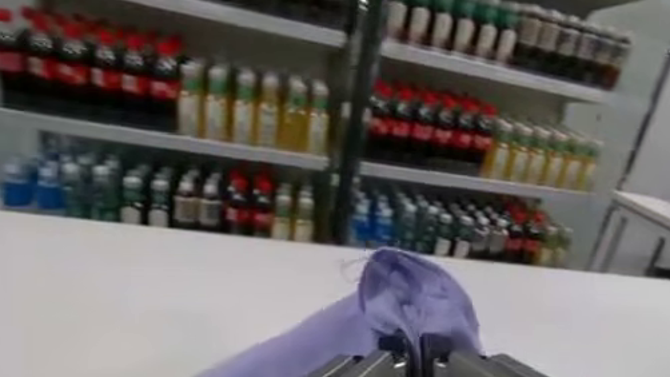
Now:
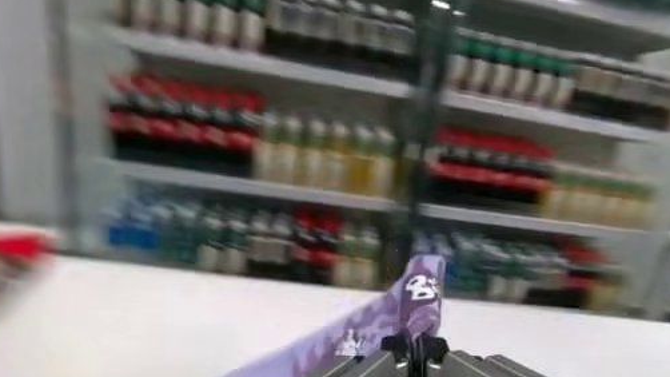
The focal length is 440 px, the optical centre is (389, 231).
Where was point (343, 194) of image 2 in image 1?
[277, 151]
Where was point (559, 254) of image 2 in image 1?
[503, 215]
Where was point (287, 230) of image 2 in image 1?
[216, 190]
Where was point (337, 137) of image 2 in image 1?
[268, 89]
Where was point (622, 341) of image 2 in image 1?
[543, 290]
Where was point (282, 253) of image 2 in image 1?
[212, 214]
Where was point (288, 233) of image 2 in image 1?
[217, 193]
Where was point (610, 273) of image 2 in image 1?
[554, 234]
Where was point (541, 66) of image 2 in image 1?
[484, 17]
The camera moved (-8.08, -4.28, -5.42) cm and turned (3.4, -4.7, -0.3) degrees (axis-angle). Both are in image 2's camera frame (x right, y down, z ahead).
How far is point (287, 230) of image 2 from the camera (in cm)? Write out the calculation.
Match in image 1: (216, 190)
Lens distortion: small
Without the rotation = (216, 190) rotated by (-3.4, 4.7, 0.3) degrees = (257, 216)
Parallax in x = 257 - 287 = -30 px
Pixels from centre = 257 - 389 = -132 px
Depth = (focal length * move right - pixels from centre * move ahead) / parallax = (440 * (-8.08) - (-132) * (-5.42)) / (-30) = (-3555.2 - 715.44) / (-30) = -4270.64 / (-30) = 142.4 cm
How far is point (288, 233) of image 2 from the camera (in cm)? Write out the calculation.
Match in image 1: (217, 193)
Lens distortion: small
Without the rotation = (217, 193) rotated by (-3.4, 4.7, 0.3) degrees = (258, 219)
Parallax in x = 258 - 288 = -30 px
Pixels from centre = 258 - 389 = -131 px
Depth = (focal length * move right - pixels from centre * move ahead) / parallax = (440 * (-8.08) - (-131) * (-5.42)) / (-30) = (-3555.2 - 710.02) / (-30) = -4265.22 / (-30) = 142.2 cm
